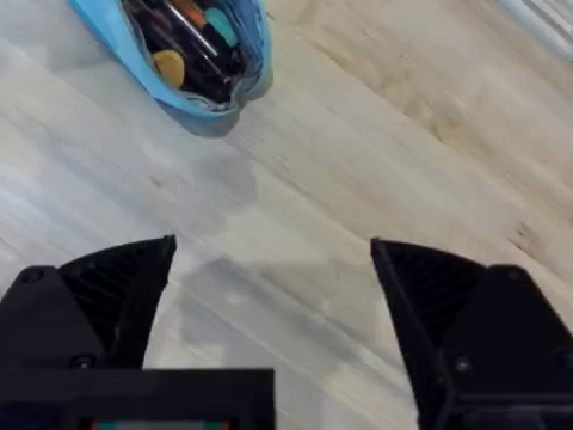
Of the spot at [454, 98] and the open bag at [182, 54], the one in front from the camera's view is the open bag at [182, 54].
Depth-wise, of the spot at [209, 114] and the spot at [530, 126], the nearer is the spot at [209, 114].
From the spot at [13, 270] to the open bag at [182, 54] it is 26.0 cm.
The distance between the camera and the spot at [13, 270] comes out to 40.4 cm.
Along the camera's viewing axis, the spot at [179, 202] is 43.1 cm out.
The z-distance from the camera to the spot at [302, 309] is 44.2 cm.
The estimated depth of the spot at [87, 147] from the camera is 42.1 cm.
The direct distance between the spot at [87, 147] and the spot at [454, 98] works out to 38.7 cm.
